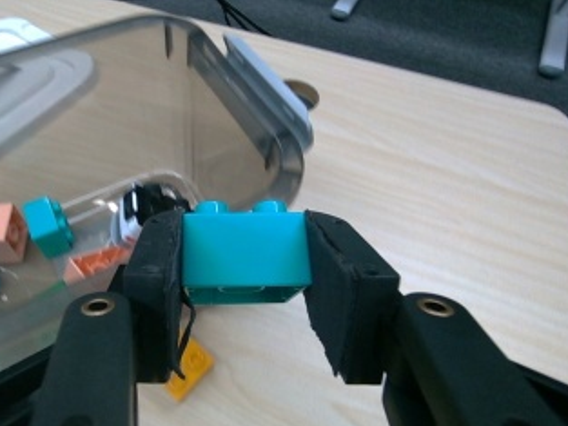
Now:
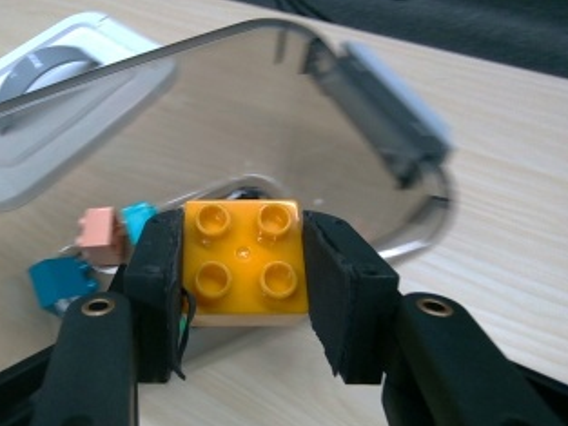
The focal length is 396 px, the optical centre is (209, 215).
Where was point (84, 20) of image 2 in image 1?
[6, 26]
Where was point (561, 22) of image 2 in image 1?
[481, 45]
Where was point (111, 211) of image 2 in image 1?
[11, 207]
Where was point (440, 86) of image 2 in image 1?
[346, 89]
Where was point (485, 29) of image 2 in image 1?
[417, 49]
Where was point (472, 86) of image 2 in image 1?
[375, 89]
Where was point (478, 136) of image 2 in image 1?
[378, 134]
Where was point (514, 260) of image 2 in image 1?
[405, 245]
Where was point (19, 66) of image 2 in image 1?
out of view
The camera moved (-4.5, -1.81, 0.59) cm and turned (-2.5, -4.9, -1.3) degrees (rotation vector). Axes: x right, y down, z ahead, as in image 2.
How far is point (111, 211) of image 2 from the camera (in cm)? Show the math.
In image 1: (11, 207)
Lens distortion: small
Without the rotation = (11, 207) rotated by (2.5, 4.9, 1.3) degrees = (52, 186)
Disparity in x = 52 − 111 = -59 px
Pixels from centre = 52 − 209 = -157 px
Depth = (focal length × move right − pixels from centre × move ahead) ÷ disparity = (396 × (-4.5) − (-157) × 0.59) ÷ (-59) = (-1782 − (-92.63)) ÷ (-59) = -1689.37 ÷ (-59) = 28.6 cm
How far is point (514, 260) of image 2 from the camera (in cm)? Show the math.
In image 1: (405, 245)
Lens distortion: small
Without the rotation = (405, 245) rotated by (2.5, 4.9, 1.3) degrees = (448, 234)
Disparity in x = 448 − 514 = -66 px
Pixels from centre = 448 − 209 = 239 px
Depth = (focal length × move right − pixels from centre × move ahead) ÷ disparity = (396 × (-4.5) − 239 × 0.59) ÷ (-66) = (-1782 − 141.01) ÷ (-66) = -1923.01 ÷ (-66) = 29.1 cm
